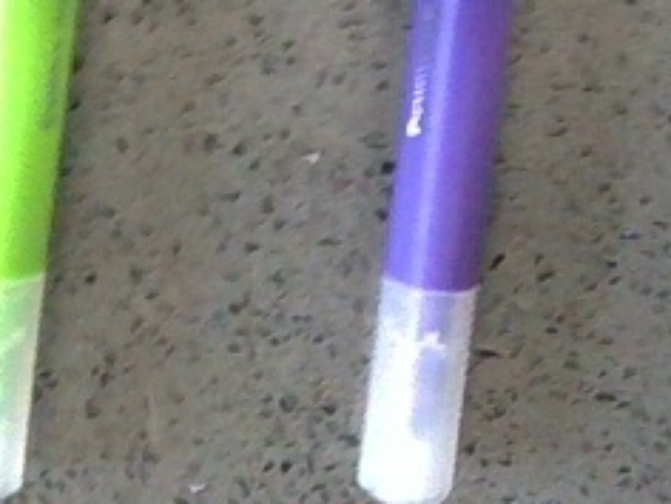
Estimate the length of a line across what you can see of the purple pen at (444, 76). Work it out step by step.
True span ~ 1.5 cm
Edges: (407, 72), (503, 83)
Span in the image = sqrt((503 - 407)**2 + (83 - 72)**2) = 97 px
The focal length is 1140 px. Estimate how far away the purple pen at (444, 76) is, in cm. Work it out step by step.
Distance from the camera = focal length * true span / span in the image = 1140 * 1.5 / 97 = 17.6 cm
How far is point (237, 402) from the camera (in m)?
0.183
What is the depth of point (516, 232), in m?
0.185
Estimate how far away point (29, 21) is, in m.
0.165
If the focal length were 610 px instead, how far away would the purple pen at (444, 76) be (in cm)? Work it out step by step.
Distance from the camera = focal length * true span / span in the image = 610 * 1.5 / 97 = 9.4 cm
